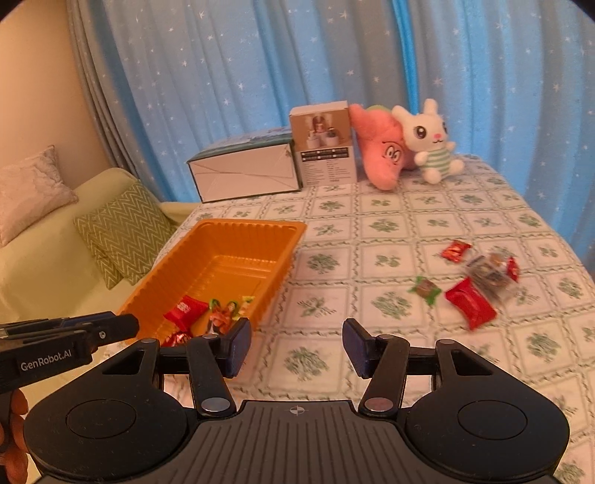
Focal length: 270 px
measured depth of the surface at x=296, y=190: 0.65 m.
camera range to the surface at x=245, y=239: 0.46 m.
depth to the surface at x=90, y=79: 0.93 m.
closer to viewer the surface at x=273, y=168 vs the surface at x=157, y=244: The surface at x=273, y=168.
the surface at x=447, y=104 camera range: 0.60 m.
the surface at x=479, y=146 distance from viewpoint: 0.67 m.
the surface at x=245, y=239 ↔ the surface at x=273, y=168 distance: 0.24 m.
